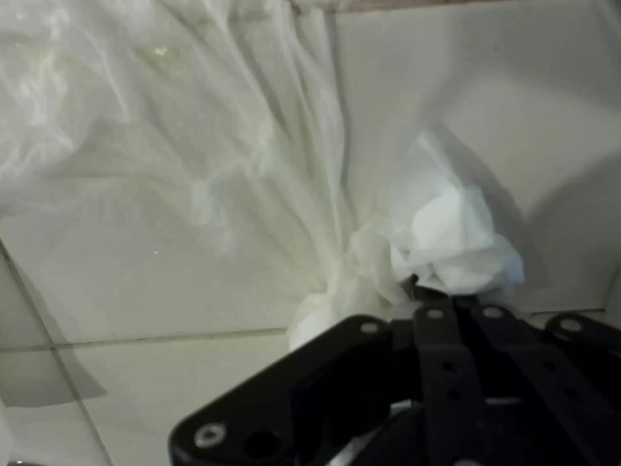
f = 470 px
Could you check which is nearer to the camera, the desk near (161, 375) or the spot at (483, 35)? spot at (483, 35)
Work out which of the spot at (2, 279) and the spot at (118, 426) is closer to the camera. spot at (2, 279)
What's the depth to the spot at (226, 191)? [centimetres] A rough figure will do. Digits only. 16
Between the spot at (483, 35) and the spot at (118, 426), how far is it? [centimetres] A rough figure will do. Digits only. 22
Is the spot at (196, 327) located more distant from the camera compared to the spot at (557, 257)? Write 1 for yes and 0 for no. 1
Quick check: how far is the desk near (161, 375) from the spot at (545, 64)? [centimetres] A rough figure will do. Digits only. 19
